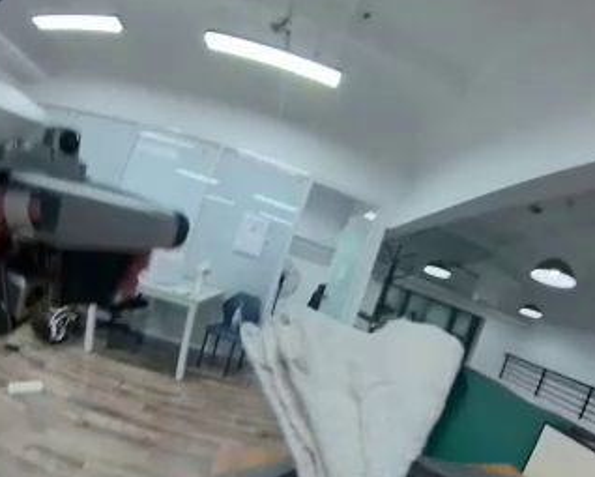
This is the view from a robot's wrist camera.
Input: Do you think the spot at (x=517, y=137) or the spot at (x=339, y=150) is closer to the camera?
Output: The spot at (x=517, y=137).
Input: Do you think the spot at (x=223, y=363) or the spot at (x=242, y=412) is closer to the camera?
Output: The spot at (x=242, y=412).
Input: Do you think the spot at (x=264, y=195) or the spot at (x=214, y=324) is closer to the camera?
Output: The spot at (x=214, y=324).
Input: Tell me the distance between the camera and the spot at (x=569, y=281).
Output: Around 7.1 feet.
